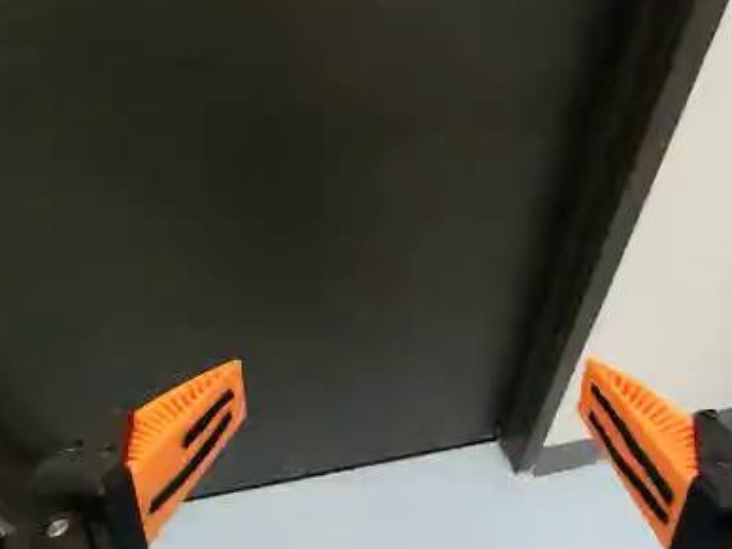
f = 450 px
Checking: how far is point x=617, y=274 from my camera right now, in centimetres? Its depth is about 65.5 cm.
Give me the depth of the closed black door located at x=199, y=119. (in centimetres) About 50.0 cm from the camera.
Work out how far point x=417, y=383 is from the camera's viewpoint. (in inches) It's about 34.2 in away.
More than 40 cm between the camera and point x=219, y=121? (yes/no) yes
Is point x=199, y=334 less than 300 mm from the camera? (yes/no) no
